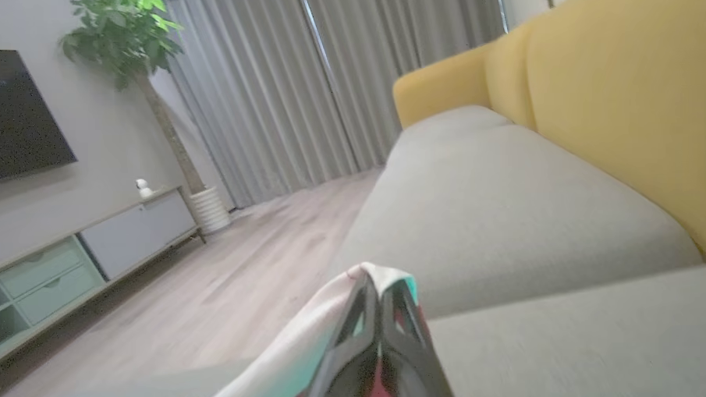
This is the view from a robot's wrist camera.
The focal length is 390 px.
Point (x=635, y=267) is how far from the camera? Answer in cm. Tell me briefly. The estimated depth of point (x=635, y=267) from the camera is 44.4 centimetres.
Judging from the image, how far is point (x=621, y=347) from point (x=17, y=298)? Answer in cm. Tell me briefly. The estimated distance from point (x=17, y=298) to point (x=621, y=347) is 235.4 centimetres.
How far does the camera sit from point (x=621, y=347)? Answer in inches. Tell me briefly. From the lens, point (x=621, y=347) is about 9.9 inches away.
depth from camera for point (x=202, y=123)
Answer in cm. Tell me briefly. From the lens, point (x=202, y=123) is about 403.6 centimetres away.
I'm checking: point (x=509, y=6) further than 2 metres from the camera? Yes.
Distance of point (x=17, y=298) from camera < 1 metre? No.
